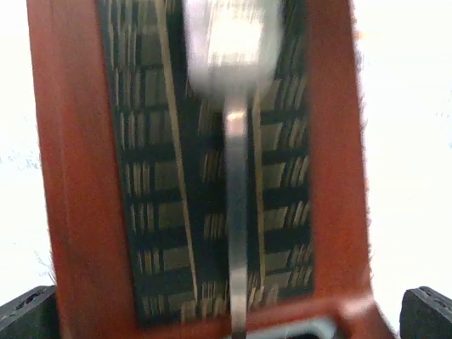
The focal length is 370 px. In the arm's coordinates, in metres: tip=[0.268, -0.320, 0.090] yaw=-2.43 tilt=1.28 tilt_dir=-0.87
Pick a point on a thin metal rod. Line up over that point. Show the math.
Thin metal rod: pixel (236, 171)
Going straight down, the gripper lands at: (233, 307)
Gap right in the picture: about 0.000 m
Gap up in the picture: about 0.009 m
Picture right, in the arm's axes = (cos(yaw), sin(yaw)) = (cos(-2.43), sin(-2.43)) = (-0.757, -0.653)
Picture up, in the arm's axes = (-sin(yaw), cos(yaw)) = (0.653, -0.757)
Move = gap right * picture right + gap up * picture up = 0.000 * (-0.757, -0.653) + 0.009 * (0.653, -0.757) = (0.006, -0.007) m
New position = tip + move = (0.268, -0.320) + (0.006, -0.007) = (0.274, -0.327) m
Length of the move = sqrt(0.006^2 + (-0.007)^2) = 0.009 m
Lined up to begin with (within 0.02 m)? 0.009 < 0.02, so yes
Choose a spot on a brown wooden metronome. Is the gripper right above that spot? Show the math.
Brown wooden metronome: pixel (131, 129)
Going straight down, the gripper lands at: (233, 307)
Gap right in the picture: about -0.022 m
Gap up in the picture: about 0.014 m
Picture right, in the arm's axes = (cos(yaw), sin(yaw)) = (cos(-2.43), sin(-2.43)) = (-0.757, -0.653)
Picture up, in the arm's axes = (-sin(yaw), cos(yaw)) = (0.653, -0.757)
Move = gap right * picture right + gap up * picture up = -0.022 * (-0.757, -0.653) + 0.014 * (0.653, -0.757) = (0.026, 0.004) m
New position = tip + move = (0.268, -0.320) + (0.026, 0.004) = (0.294, -0.316) m
Length of the move = sqrt(0.026^2 + 0.004^2) = 0.026 m
Lined up (within 0.02 m)? 0.026 >= 0.02, so no
